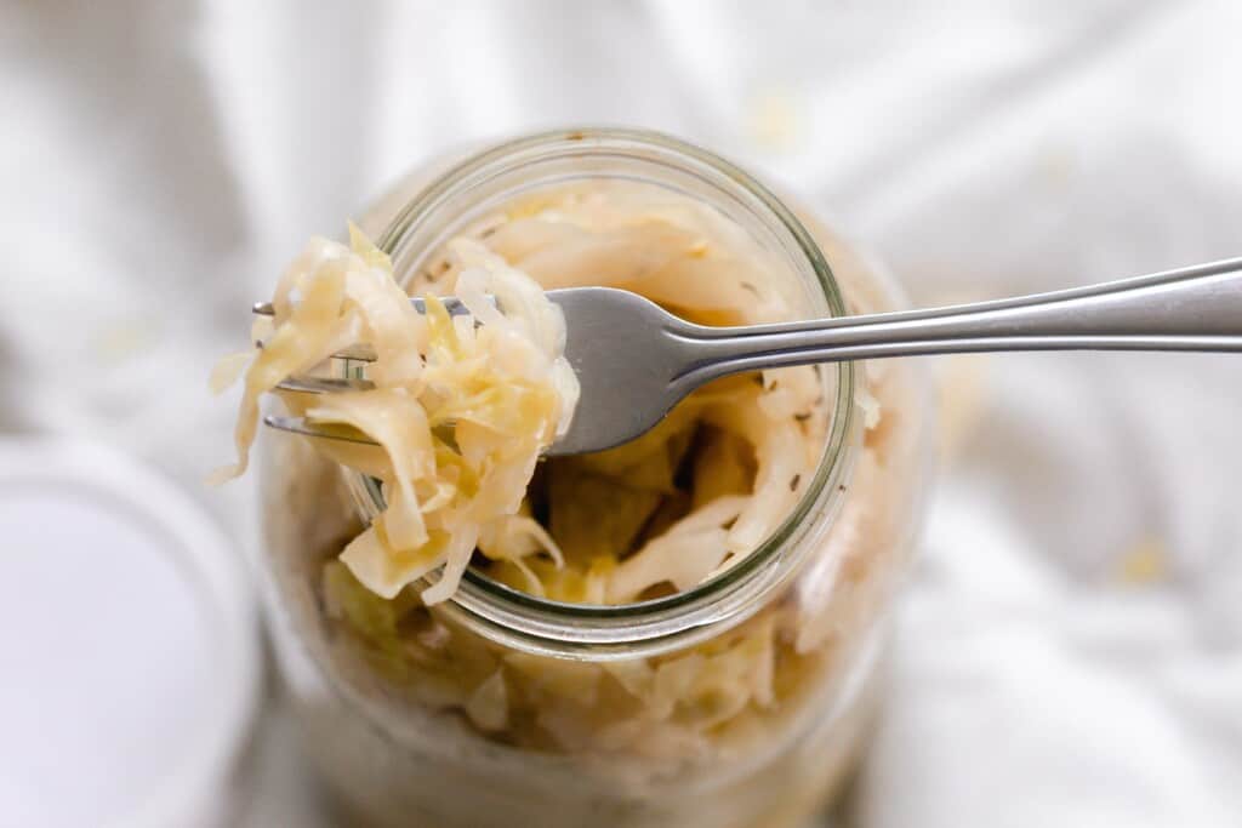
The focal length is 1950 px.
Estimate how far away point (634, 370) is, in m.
0.308
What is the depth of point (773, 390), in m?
0.325
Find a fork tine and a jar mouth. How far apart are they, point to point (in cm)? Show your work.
Fork tine: pixel (317, 429), depth ~ 28.9 cm
Jar mouth: pixel (818, 494), depth ~ 29.8 cm
Difference across the image ~ 7.6 cm
Depth difference = 29.8 - 28.9 = 0.9 cm
Distance = sqrt(difference across the image**2 + depth difference**2) = sqrt(7.6**2 + 0.9**2) = 7.7 cm
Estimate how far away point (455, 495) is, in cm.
28.9
